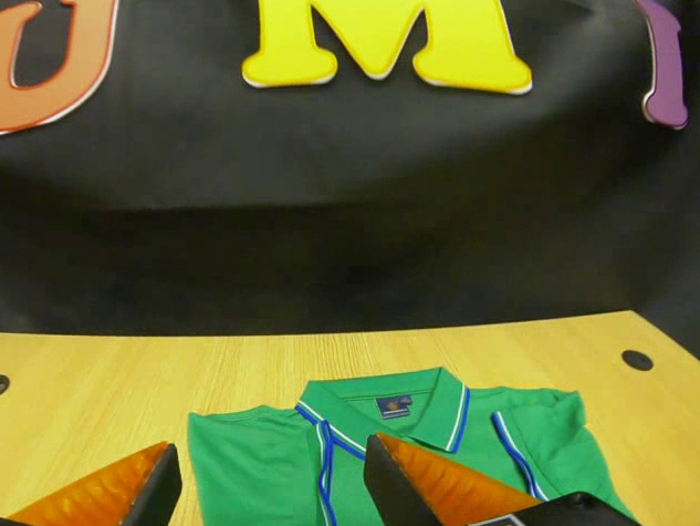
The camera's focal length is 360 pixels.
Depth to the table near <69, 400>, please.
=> 25.0 cm
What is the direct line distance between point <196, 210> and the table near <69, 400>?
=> 27.4 cm
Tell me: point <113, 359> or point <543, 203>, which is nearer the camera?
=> point <113, 359>
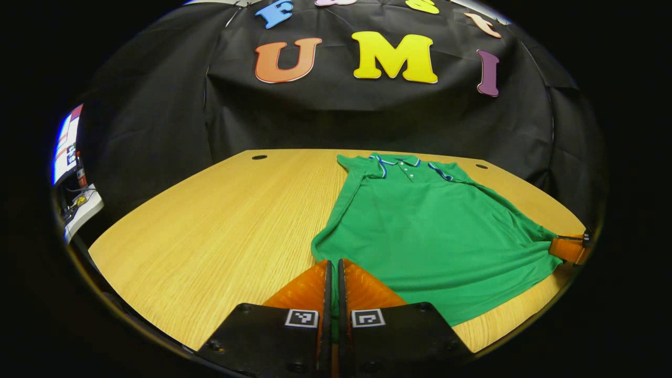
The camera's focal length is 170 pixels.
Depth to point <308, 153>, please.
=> 51.9 cm
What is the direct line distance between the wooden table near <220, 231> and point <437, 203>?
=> 32.6 cm
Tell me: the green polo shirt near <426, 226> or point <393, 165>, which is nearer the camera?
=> the green polo shirt near <426, 226>
